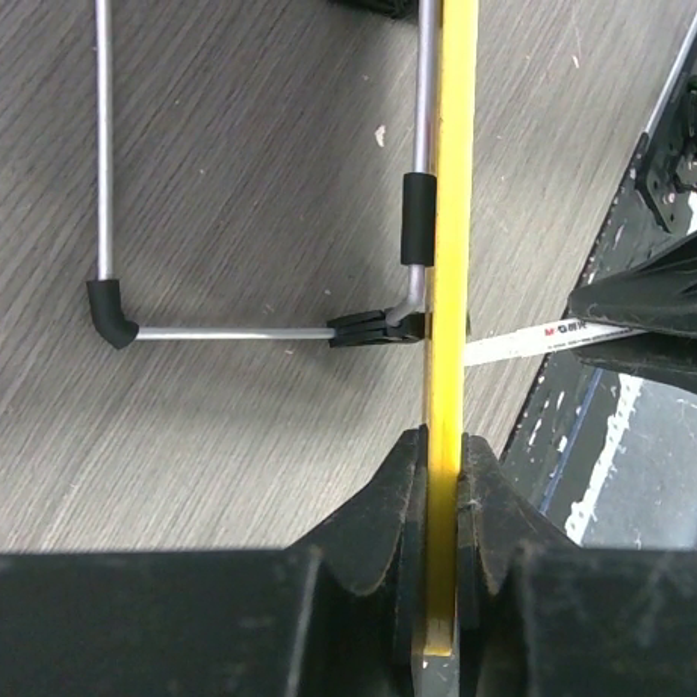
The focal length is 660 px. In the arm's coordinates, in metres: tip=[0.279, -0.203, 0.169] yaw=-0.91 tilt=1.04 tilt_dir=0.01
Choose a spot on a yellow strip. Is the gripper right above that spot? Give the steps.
Yellow strip: at (446, 343)
Where the gripper would land: (160, 380)
Offset right in the image ≈ -0.019 m (as if seen from straight overhead; perspective puts the point's pixel right of the landing spot)
Offset up in the image ≈ 0.026 m
Image right, in the arm's axes = (cos(yaw), sin(yaw)) = (cos(-0.91), sin(-0.91)) = (0.614, -0.790)
Image up, in the arm's axes = (-sin(yaw), cos(yaw)) = (0.790, 0.614)
Move = offset right × image right + offset up × image up = -0.019 × (0.614, -0.790) + 0.026 × (0.790, 0.614) = (0.009, 0.031) m
New position = tip + move = (0.279, -0.203) + (0.009, 0.031) = (0.288, -0.172) m
Length of the move = √(0.009² + 0.031²) = 0.032 m
Lined up (within 0.02 m)? 0.032 ≥ 0.02, so no
